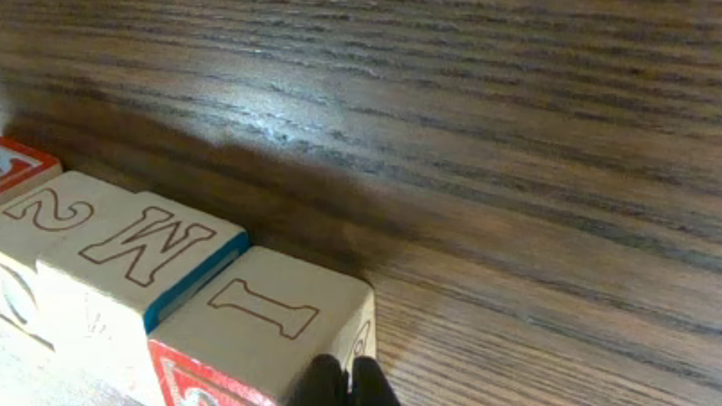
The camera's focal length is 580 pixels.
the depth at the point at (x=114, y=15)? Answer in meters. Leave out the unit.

0.111

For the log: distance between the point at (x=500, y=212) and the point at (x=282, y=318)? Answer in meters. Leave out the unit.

0.041

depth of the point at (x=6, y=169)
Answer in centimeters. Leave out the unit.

13.9

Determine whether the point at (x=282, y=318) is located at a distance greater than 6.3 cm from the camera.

Yes.

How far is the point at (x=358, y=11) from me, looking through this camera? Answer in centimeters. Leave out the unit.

8.4

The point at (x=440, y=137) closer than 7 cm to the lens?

No.

